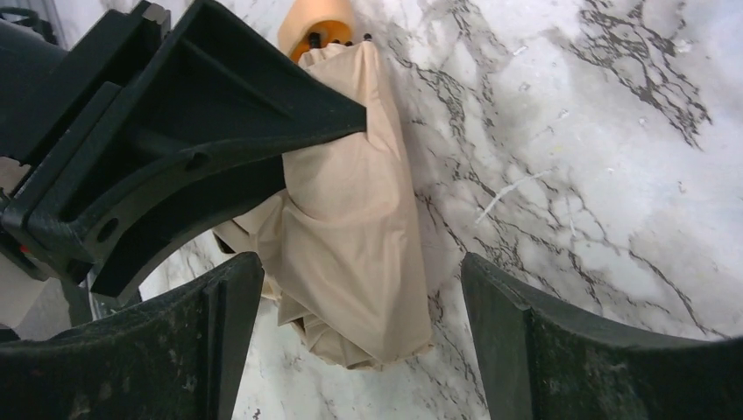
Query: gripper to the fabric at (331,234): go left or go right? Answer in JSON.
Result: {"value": "left"}
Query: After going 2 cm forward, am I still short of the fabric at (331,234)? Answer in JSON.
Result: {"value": false}
